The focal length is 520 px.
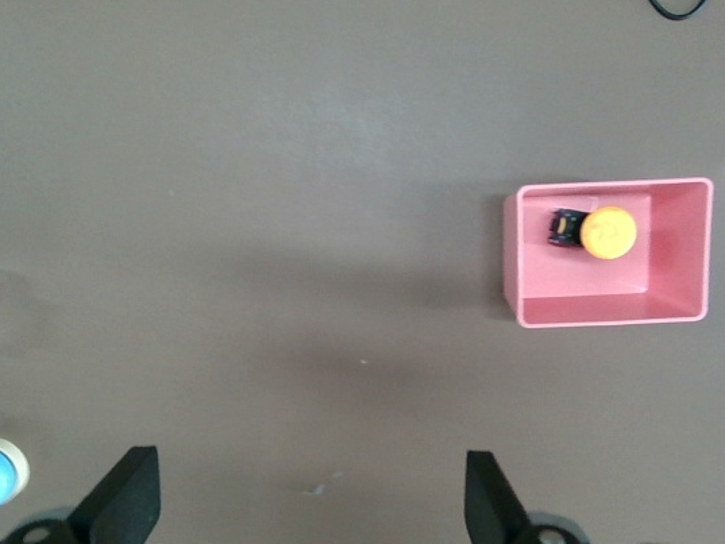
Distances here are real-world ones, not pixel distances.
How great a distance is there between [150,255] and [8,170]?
14.7 cm

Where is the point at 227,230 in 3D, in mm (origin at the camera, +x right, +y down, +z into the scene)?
(-121, -37, 466)

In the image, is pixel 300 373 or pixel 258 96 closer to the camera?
pixel 258 96

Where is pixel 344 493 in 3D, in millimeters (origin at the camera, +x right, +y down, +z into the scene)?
(-17, 213, 501)

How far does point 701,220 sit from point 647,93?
0.405 feet

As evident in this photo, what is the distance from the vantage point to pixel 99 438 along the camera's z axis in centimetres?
49.4

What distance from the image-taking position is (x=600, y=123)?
452mm

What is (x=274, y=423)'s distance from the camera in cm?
49.1

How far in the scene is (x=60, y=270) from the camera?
47.1cm

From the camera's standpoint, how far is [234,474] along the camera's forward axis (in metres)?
0.499

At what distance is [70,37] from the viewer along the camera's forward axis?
44.3 cm

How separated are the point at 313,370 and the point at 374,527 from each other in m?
0.169

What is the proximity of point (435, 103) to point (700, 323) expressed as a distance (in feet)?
1.023

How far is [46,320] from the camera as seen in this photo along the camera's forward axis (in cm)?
47.8

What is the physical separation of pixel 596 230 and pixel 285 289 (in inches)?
10.27

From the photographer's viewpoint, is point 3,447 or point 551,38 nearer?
point 551,38

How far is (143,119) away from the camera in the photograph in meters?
0.452

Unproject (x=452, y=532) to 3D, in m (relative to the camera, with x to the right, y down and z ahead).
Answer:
(0.088, 0.254, 0.506)

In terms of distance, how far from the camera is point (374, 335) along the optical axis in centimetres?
47.9

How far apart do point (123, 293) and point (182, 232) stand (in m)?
0.080
